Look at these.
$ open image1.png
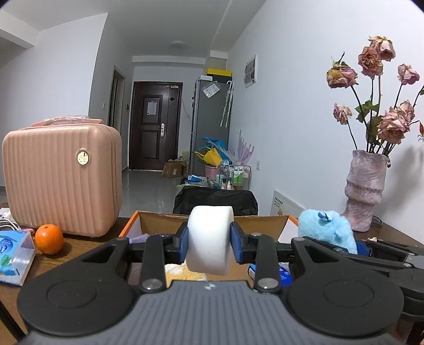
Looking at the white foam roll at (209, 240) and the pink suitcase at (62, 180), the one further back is the pink suitcase.
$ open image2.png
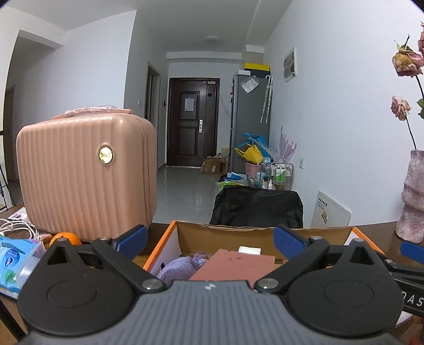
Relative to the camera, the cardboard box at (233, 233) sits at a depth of 31 centimeters.
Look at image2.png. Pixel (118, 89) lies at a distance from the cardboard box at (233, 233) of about 255 centimeters.
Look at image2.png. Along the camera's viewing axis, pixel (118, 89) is 218 centimeters out.
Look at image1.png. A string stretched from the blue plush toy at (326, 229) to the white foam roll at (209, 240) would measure 10 centimeters.
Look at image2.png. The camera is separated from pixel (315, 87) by 130 centimeters.
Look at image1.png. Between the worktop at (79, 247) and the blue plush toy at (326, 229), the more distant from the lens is the worktop.
